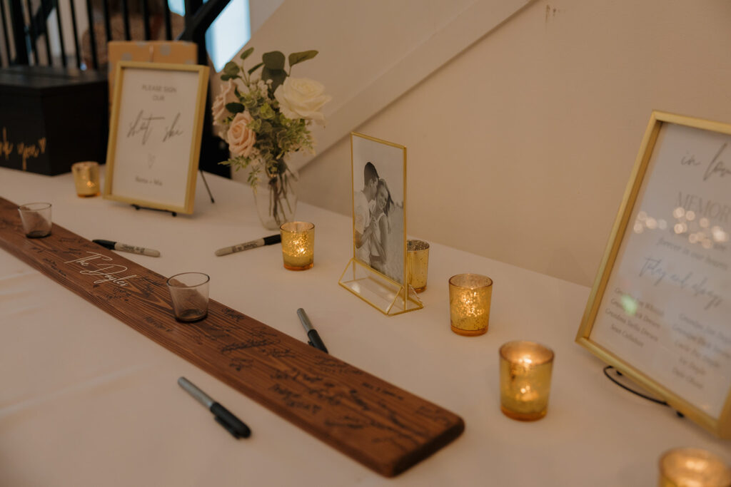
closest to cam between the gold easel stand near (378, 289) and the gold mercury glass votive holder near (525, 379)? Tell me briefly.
The gold mercury glass votive holder, I think.
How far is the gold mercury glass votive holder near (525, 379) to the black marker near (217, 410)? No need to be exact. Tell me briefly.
Best guess: 0.29m.
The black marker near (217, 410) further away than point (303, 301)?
No.
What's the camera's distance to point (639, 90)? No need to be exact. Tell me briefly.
1.17m.
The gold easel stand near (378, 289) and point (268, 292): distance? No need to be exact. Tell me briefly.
Close to 0.13m.
